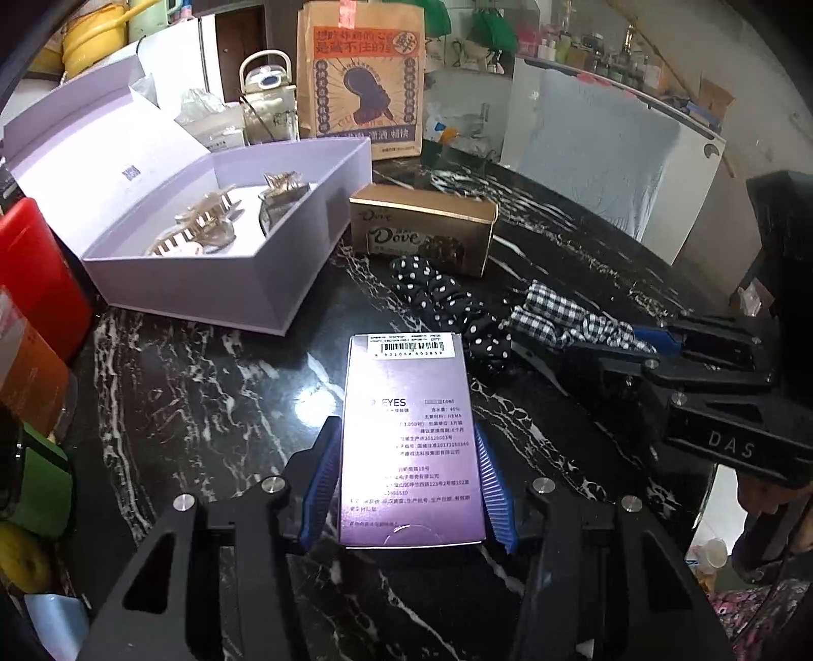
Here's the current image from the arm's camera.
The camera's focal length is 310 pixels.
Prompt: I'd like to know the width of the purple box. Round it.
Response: I'd estimate 0.05 metres.

